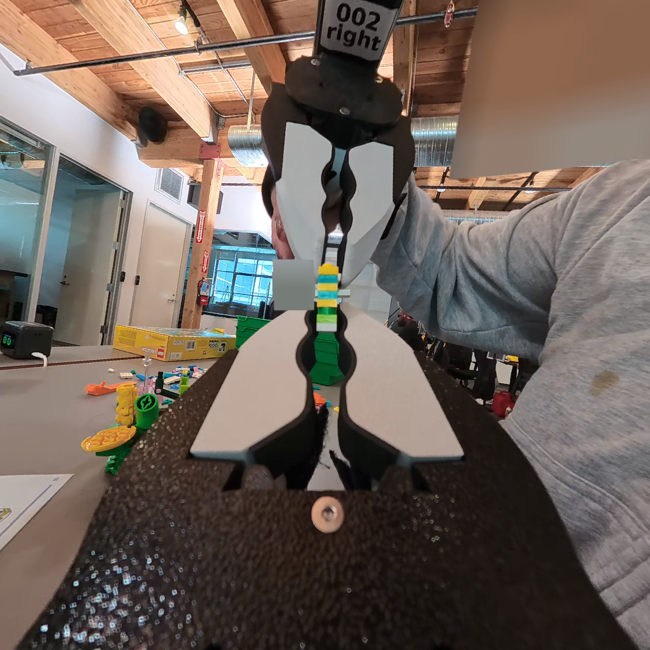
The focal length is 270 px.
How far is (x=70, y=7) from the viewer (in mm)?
2559

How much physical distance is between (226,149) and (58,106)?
71.34 inches

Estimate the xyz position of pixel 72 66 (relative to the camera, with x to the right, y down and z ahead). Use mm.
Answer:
(-2341, -2401, 2530)

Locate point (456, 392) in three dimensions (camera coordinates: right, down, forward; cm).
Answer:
(3.8, 2.0, 7.9)

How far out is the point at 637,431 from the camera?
138mm

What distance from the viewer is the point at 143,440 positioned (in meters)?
0.07

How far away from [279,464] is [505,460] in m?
0.05

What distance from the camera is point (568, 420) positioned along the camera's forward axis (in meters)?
0.17

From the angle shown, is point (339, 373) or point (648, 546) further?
point (339, 373)

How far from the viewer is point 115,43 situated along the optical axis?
8.032 feet

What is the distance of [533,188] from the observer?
12.293 feet

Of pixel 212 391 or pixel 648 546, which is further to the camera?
pixel 648 546

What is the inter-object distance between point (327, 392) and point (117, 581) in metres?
0.54

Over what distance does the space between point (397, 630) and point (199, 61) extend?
427.2 centimetres

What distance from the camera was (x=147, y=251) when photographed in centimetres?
446.3

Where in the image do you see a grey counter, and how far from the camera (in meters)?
(42, 404), 0.311 meters

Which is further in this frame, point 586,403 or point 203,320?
point 203,320

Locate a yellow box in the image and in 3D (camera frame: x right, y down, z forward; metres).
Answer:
[169, 343], at (-0.360, 0.042, 0.630)

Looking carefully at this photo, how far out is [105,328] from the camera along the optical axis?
4.05 meters
